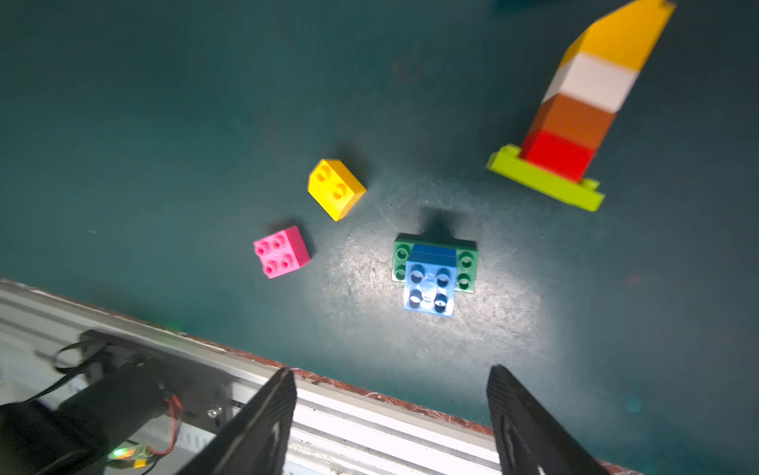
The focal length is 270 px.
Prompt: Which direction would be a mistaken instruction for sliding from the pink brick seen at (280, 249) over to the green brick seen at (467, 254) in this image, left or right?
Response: left

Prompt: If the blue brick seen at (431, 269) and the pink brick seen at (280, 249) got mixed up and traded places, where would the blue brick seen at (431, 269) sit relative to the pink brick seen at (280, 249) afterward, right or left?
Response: left

